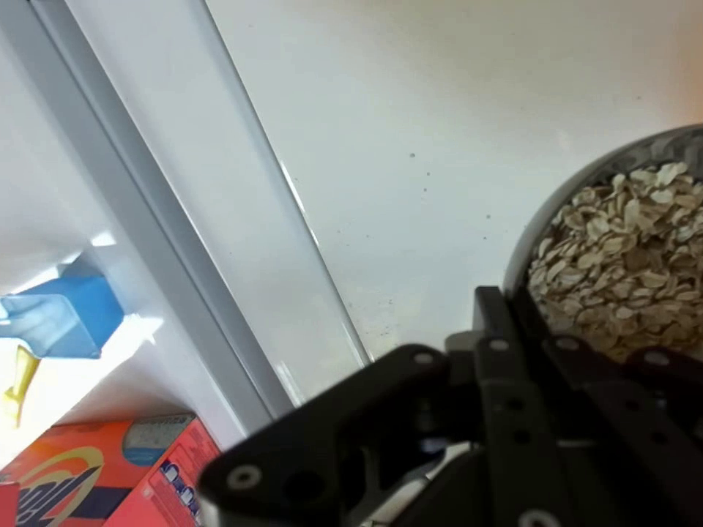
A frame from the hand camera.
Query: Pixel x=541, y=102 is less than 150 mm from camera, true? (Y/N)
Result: N.
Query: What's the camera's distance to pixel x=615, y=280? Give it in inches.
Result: About 7.6 in.
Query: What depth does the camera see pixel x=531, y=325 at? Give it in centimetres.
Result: About 14.0 cm.
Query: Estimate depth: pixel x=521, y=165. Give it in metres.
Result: About 0.291 m.
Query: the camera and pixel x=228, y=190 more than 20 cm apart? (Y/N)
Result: Y.
